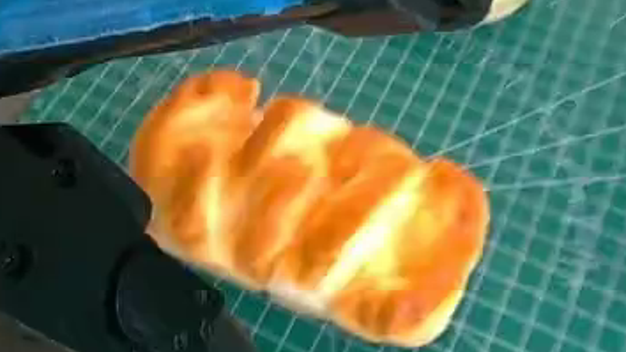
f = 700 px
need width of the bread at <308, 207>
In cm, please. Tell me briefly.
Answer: The estimated width of the bread at <308, 207> is 5.5 centimetres.
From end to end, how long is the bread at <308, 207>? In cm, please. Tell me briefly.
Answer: Judging from the image, the bread at <308, 207> is about 10.5 centimetres long.
